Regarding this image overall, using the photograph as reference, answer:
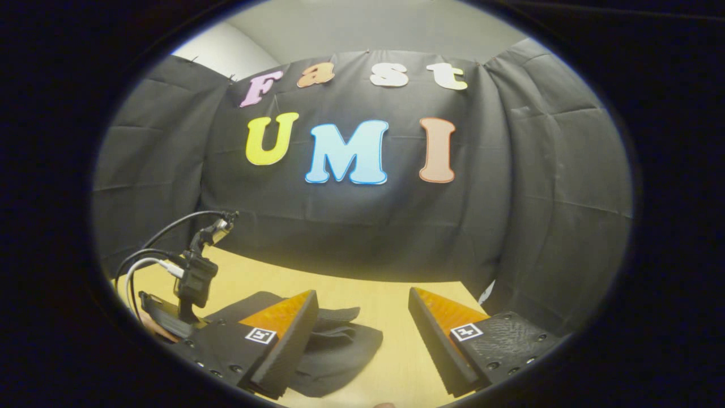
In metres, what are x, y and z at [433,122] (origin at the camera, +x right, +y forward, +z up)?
(0.293, 0.589, 0.439)

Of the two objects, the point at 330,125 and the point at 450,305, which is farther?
the point at 330,125

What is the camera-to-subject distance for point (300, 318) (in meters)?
0.091

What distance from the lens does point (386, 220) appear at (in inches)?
27.56

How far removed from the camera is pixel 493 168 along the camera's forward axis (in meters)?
0.563

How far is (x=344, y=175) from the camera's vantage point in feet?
2.336

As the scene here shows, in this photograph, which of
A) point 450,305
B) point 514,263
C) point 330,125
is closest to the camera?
point 450,305

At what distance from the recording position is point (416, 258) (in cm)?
69.5

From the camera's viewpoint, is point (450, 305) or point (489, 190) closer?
point (450, 305)

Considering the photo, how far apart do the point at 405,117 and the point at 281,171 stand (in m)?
0.601

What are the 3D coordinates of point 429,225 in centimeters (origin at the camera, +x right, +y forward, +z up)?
(26.9, 66.7, -1.7)

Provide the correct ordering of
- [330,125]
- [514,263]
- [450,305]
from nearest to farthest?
[450,305]
[514,263]
[330,125]

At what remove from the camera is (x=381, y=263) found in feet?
2.398

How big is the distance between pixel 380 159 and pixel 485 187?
42.5 cm

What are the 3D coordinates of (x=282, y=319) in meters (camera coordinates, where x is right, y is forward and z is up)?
(-0.043, 0.086, -0.063)

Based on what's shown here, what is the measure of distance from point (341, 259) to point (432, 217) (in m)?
0.413

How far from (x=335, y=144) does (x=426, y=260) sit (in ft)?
2.109

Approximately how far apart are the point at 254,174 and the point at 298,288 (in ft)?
2.160

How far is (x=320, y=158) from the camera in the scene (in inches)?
28.58

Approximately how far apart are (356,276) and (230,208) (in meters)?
0.780

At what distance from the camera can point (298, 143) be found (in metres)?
0.741

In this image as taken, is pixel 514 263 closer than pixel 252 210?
Yes

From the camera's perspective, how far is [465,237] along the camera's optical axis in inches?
24.97
